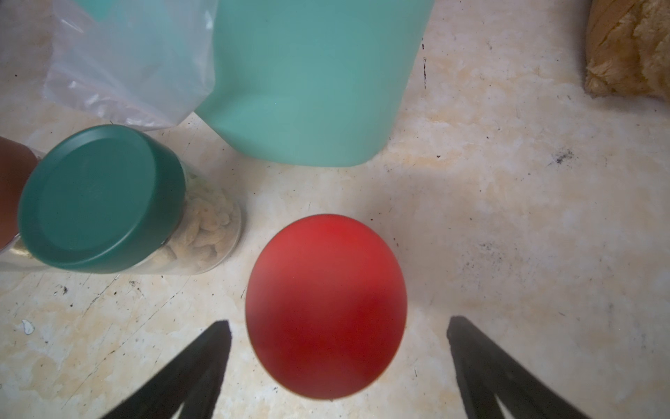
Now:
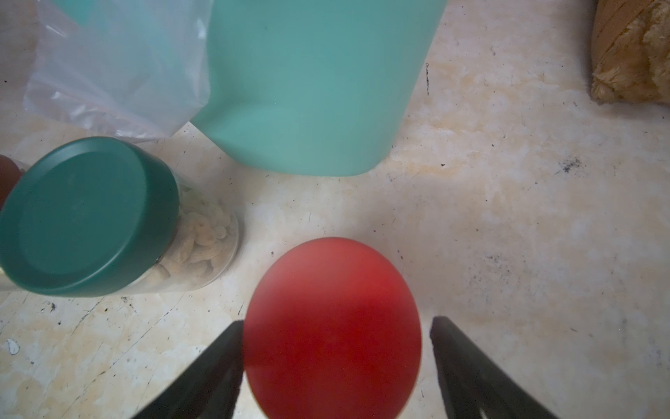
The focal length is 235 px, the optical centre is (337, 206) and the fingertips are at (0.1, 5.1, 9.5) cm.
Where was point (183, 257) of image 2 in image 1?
[189, 240]
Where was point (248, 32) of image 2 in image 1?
[251, 27]
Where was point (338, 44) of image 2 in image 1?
[333, 38]
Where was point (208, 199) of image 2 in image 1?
[212, 187]
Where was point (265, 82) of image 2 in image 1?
[266, 73]
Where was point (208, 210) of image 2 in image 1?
[212, 197]
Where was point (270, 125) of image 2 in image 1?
[271, 116]
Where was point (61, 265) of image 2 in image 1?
[76, 242]
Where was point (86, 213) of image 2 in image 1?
[99, 195]
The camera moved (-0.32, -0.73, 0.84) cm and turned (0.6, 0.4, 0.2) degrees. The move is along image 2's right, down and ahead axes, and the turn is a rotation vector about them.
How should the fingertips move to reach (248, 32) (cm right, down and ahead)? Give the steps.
In image 1: (251, 27)
Lens distortion: small
Corrected for the turn = (251, 27) rotated by (-0.6, -0.4, -0.2) degrees = (249, 31)
Shift in x = 249 − 248 = 1 px, too small to triangulate
Depth by eye ≈ 8.4 cm
Right of the camera ≈ -3.2 cm
Down from the camera ≈ -5.8 cm
Offset = (right, down, depth) − fingertips = (-3.2, -5.8, 8.4) − (0.1, 5.1, 9.5) = (-3.3, -10.9, -1.1) cm
Between the fingers? no
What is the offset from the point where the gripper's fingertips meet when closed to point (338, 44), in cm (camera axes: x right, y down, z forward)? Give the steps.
In image 1: (333, 38)
Lens distortion: small
Corrected for the turn = (333, 38) rotated by (-0.6, -0.4, -0.2) degrees = (331, 42)
Shift in x = 331 − 338 = -7 px, too small to triangulate
Depth by eye ≈ 9.2 cm
Right of the camera ≈ 0.1 cm
Down from the camera ≈ -5.9 cm
Offset = (right, down, depth) − fingertips = (0.1, -5.9, 9.2) − (0.1, 5.1, 9.5) = (0.0, -11.0, -0.3) cm
Between the fingers? no
